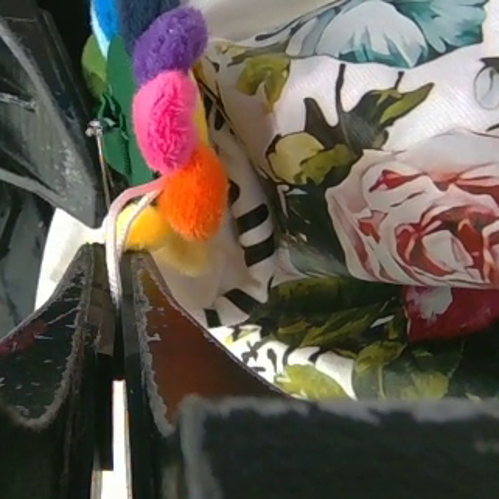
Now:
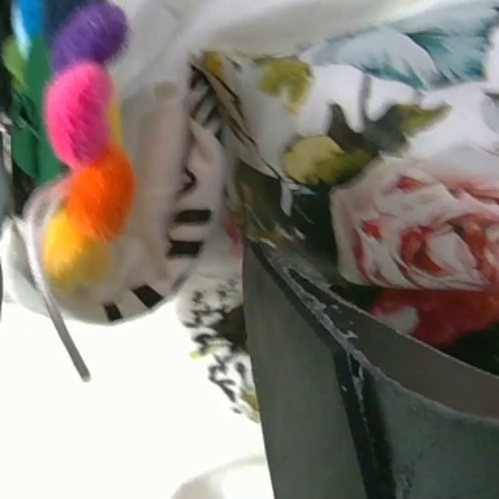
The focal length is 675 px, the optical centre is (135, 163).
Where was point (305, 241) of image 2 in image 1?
[308, 242]
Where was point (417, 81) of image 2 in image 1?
[399, 59]
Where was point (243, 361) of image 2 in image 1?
[274, 348]
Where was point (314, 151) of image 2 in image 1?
[296, 149]
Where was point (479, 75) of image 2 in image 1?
[474, 38]
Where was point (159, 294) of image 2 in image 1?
moved
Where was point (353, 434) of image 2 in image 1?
on the gripper
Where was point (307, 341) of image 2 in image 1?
on the gripper
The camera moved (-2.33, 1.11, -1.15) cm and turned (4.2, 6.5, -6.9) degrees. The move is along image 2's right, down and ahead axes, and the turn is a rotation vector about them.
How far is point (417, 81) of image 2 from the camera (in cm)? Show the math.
Same point in image 1: (399, 59)
Lens distortion: small
Corrected for the turn = (399, 59) rotated by (-4.2, -6.5, 6.9) degrees = (320, 138)
Parallax in x = 320 − 417 = -97 px
Pixels from centre = 320 − 135 = 185 px
Depth = (focal length × move right − pixels from centre × move ahead) / parallax = (675 × (-2.33) − 185 × (-1.15)) / (-97) = (-1572.75 − (-212.75)) / (-97) = -1360 / (-97) = 14.0 cm
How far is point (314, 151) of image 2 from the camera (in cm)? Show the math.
Same point in image 1: (296, 149)
Lens distortion: small
Corrected for the turn = (296, 149) rotated by (-4.2, -6.5, 6.9) degrees = (215, 213)
Parallax in x = 215 − 314 = -99 px
Pixels from centre = 215 − 135 = 80 px
Depth = (focal length × move right − pixels from centre × move ahead) / parallax = (675 × (-2.33) − 80 × (-1.15)) / (-99) = (-1572.75 − (-92)) / (-99) = -1480.75 / (-99) = 15.0 cm
